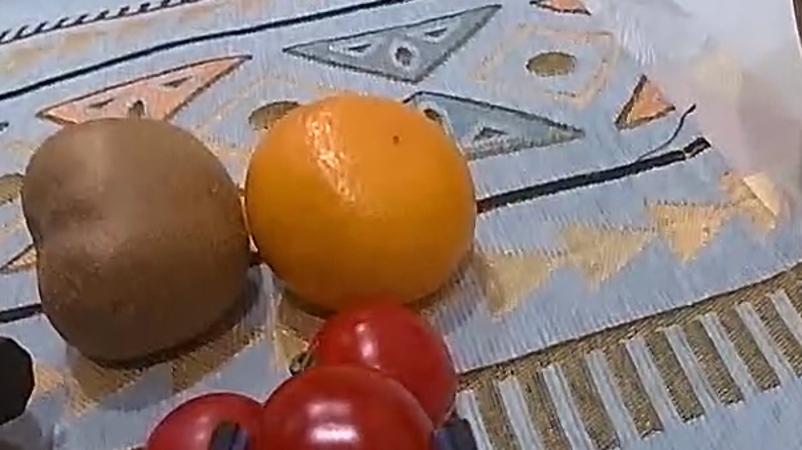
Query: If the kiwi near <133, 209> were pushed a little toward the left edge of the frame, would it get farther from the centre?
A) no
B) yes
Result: B
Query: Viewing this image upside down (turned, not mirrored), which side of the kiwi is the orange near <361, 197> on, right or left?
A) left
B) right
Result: A
